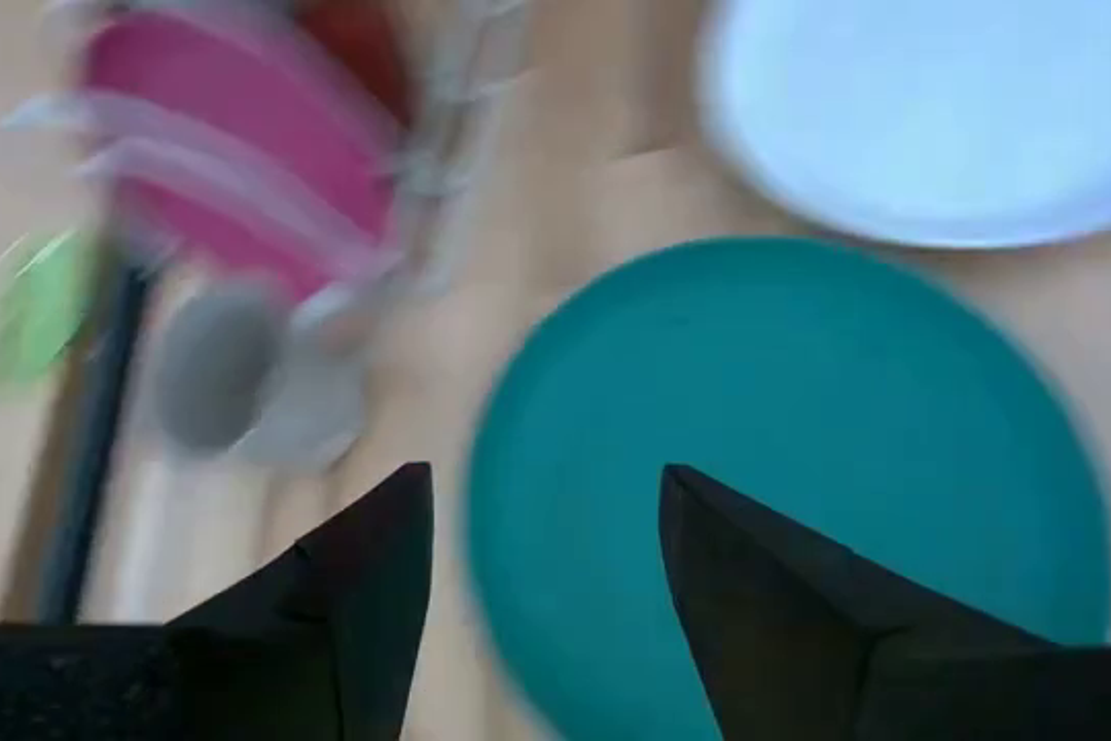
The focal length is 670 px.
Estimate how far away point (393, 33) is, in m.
0.359
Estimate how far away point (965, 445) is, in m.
0.276
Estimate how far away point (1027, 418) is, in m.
0.267
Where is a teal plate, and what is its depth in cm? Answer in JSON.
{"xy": [768, 361], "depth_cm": 32.2}
